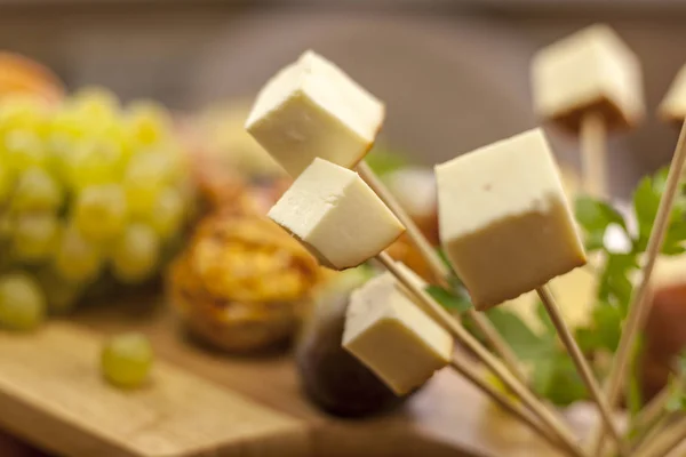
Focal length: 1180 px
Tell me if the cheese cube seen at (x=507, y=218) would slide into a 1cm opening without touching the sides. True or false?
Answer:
false
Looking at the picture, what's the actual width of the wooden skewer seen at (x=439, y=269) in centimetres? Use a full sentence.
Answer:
Measured across, the wooden skewer seen at (x=439, y=269) comes to 0.3cm.
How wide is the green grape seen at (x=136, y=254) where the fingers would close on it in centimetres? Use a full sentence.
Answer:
The true width of the green grape seen at (x=136, y=254) is 1.6cm.
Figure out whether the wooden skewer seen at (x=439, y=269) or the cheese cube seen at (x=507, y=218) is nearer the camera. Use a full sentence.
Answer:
Depth-wise, of the cheese cube seen at (x=507, y=218) and the wooden skewer seen at (x=439, y=269), the nearer is the cheese cube.
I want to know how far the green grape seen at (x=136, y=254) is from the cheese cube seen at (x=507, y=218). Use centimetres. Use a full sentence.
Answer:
The green grape seen at (x=136, y=254) and the cheese cube seen at (x=507, y=218) are 14.0cm apart.
